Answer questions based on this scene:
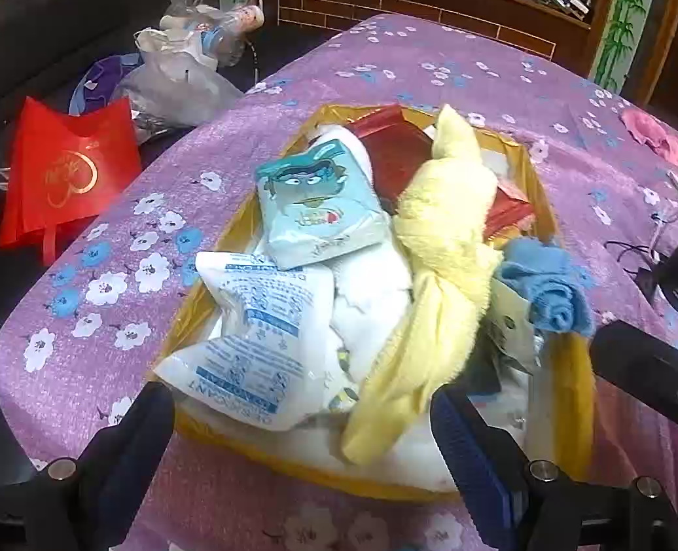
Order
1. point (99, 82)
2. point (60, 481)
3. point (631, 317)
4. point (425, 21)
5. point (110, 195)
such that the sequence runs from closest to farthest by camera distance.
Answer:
point (60, 481) < point (631, 317) < point (110, 195) < point (425, 21) < point (99, 82)

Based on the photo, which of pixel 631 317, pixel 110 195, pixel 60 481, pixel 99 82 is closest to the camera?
pixel 60 481

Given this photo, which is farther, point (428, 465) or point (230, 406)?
point (428, 465)

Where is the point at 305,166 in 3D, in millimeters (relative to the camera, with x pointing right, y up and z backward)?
(-17, 58, -209)

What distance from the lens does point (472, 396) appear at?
0.589 feet

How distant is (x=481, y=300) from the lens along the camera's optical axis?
0.176 m

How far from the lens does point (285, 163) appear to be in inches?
8.42

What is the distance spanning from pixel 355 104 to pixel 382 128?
0.117 meters

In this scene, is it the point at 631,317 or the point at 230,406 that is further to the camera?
the point at 631,317

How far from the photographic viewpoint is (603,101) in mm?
601

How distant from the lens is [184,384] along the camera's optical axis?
146mm

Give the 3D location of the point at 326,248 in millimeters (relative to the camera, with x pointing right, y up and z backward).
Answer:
(-6, 12, -179)

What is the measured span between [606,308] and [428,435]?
0.193m

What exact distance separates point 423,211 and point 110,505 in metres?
0.168

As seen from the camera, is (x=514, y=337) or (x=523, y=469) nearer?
(x=523, y=469)

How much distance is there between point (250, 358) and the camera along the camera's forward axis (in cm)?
15.1

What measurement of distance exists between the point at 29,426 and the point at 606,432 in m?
0.347

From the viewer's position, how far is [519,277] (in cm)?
17.5

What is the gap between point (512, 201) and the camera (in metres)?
0.232

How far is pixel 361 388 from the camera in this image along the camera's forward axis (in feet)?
0.549

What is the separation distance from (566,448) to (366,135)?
25.0 cm

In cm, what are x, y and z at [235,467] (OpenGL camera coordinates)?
(-4.5, -8.7, -16.3)

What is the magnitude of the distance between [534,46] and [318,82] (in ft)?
3.531
